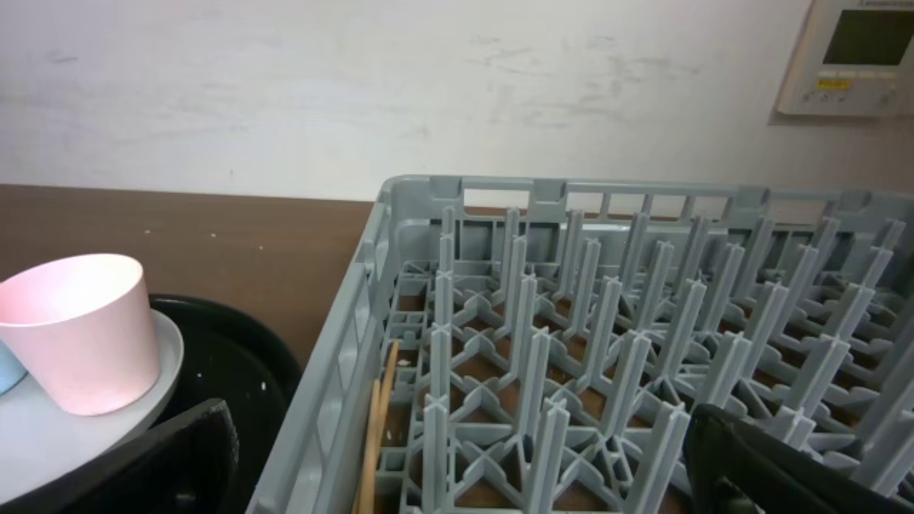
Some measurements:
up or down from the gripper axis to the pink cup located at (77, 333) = down
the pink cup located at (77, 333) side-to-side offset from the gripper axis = 20.9 centimetres to the left
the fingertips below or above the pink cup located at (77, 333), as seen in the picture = below
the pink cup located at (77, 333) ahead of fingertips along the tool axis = 14.0 centimetres
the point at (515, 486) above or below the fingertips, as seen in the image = below
